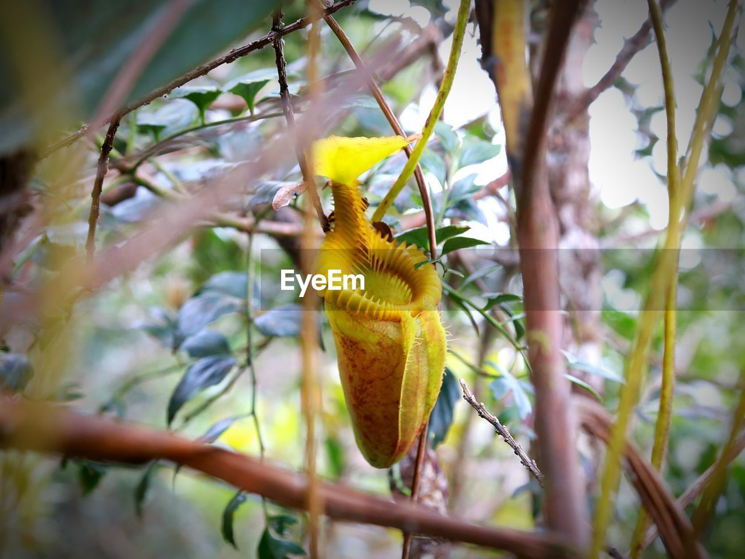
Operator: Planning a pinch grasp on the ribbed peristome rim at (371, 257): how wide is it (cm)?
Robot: 4.5cm.
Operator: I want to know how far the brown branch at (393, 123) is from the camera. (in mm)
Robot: 273mm.
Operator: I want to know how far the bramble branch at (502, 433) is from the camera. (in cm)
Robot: 23.8cm.
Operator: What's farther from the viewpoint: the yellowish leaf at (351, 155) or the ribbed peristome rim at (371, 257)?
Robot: The ribbed peristome rim.
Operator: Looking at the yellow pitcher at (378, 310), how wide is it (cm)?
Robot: 5.1cm.
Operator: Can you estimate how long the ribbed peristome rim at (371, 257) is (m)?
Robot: 0.073m.
